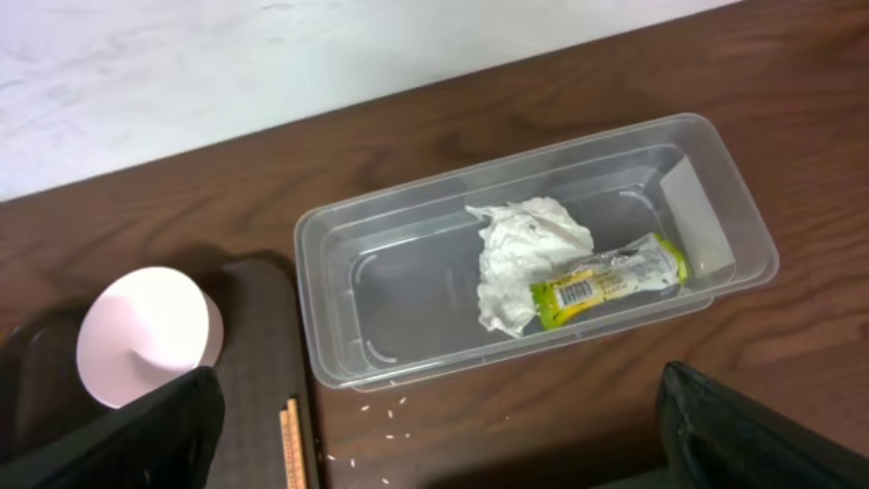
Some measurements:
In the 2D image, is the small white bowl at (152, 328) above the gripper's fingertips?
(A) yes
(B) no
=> A
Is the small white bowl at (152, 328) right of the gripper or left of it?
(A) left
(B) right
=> A
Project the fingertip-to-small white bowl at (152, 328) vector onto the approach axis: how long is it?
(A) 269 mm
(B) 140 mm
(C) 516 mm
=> A
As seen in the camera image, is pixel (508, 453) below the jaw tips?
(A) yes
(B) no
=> A
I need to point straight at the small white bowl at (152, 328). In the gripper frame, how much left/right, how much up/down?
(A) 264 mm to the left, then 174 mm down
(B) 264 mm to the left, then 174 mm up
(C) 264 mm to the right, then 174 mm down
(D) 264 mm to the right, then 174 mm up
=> A
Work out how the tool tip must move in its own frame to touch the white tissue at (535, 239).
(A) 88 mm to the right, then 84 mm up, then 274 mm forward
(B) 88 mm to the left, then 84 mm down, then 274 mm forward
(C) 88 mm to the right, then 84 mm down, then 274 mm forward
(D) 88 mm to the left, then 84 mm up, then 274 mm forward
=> C
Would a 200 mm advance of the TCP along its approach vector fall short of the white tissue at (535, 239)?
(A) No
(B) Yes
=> B
